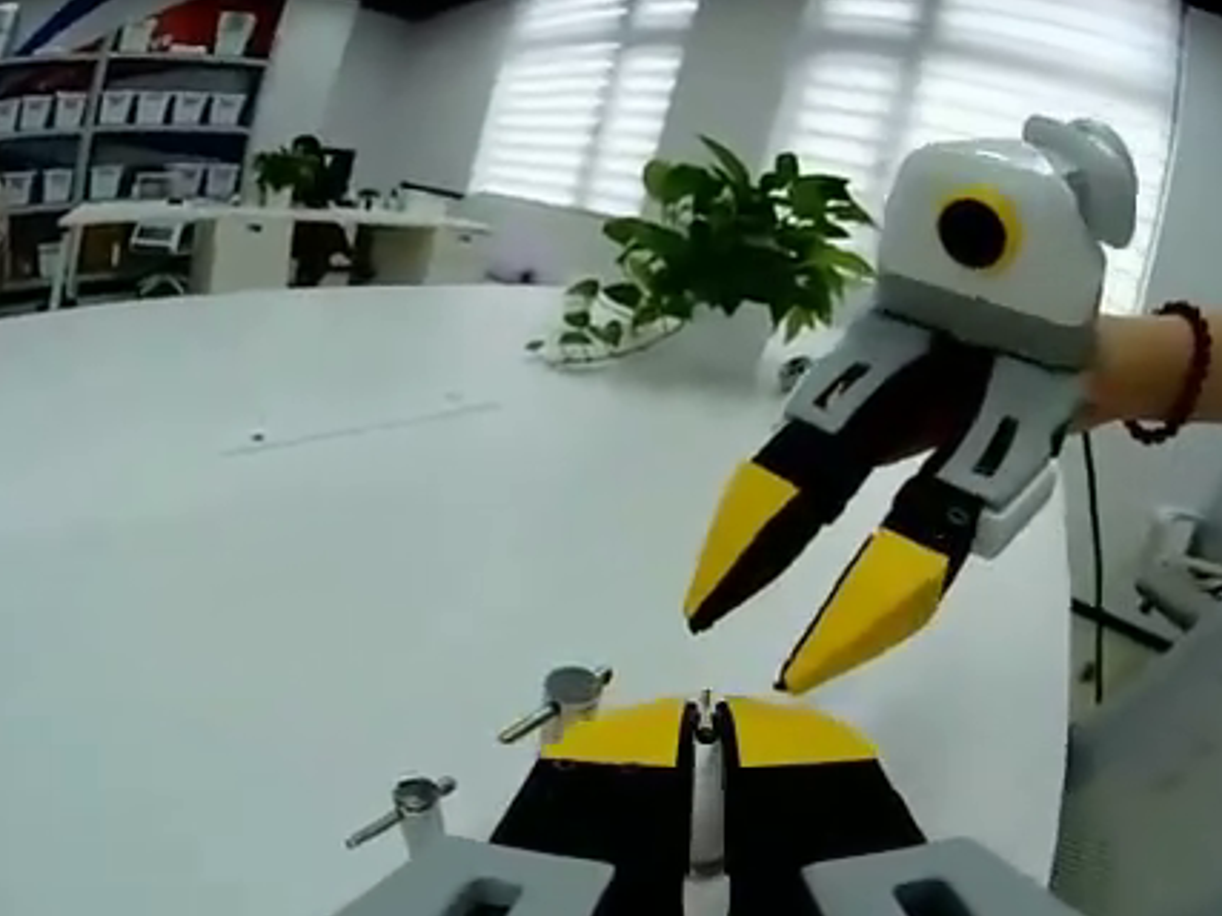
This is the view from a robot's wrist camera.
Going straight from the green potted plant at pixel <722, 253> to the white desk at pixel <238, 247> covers 102.6 inches.
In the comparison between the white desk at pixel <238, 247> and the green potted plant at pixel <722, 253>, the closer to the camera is the green potted plant.
